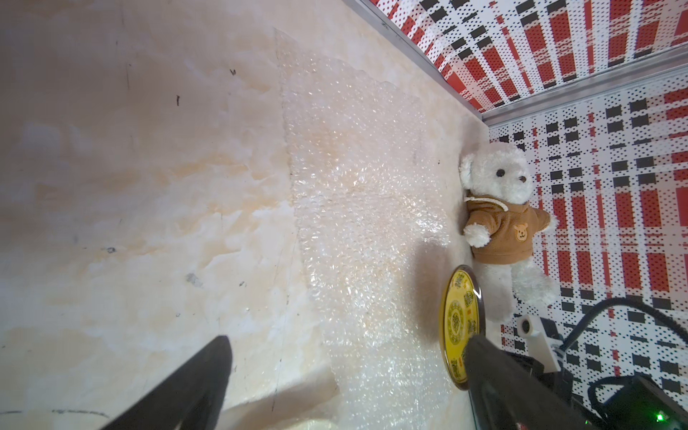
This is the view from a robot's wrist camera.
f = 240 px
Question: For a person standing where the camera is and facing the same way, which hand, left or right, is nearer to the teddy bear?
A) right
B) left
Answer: A

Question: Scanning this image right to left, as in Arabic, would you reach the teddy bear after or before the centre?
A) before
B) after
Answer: A

